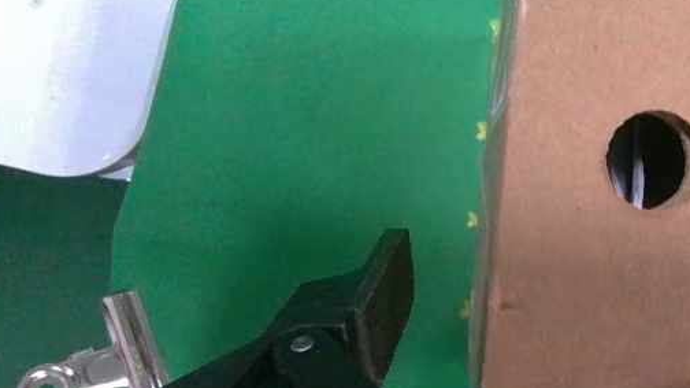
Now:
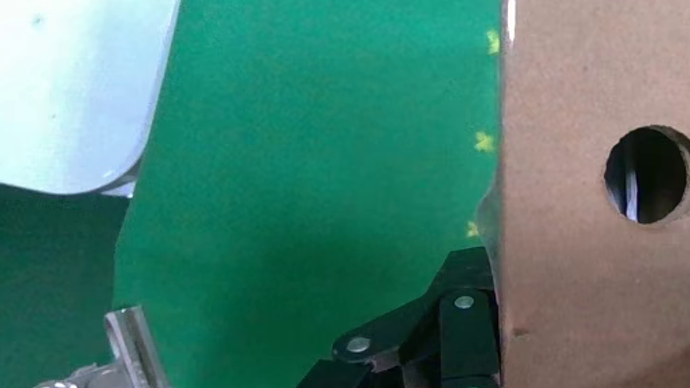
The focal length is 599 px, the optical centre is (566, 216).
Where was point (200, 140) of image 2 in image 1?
[199, 126]
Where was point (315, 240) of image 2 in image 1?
[313, 229]
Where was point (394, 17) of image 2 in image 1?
[396, 5]
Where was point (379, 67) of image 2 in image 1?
[380, 56]
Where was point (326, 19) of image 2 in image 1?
[327, 6]
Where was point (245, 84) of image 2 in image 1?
[245, 70]
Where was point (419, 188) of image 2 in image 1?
[418, 178]
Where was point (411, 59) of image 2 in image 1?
[412, 48]
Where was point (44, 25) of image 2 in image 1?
[42, 6]
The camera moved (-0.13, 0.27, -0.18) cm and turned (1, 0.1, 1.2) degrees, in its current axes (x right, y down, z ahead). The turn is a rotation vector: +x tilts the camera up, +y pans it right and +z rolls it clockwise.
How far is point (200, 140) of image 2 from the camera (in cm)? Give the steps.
Match in image 1: (199, 126)
Lens distortion: small
Corrected for the turn = (199, 126) rotated by (-1, -0.1, -1.2) degrees = (197, 144)
Shift in y = 144 - 140 = 4 px, too small to triangulate
Depth ≈ 35.2 cm
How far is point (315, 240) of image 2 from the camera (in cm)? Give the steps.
Match in image 1: (313, 229)
Lens distortion: small
Corrected for the turn = (313, 229) rotated by (-1, -0.1, -1.2) degrees = (312, 245)
Shift in y = 245 - 240 = 5 px, too small to triangulate
Depth ≈ 35.9 cm
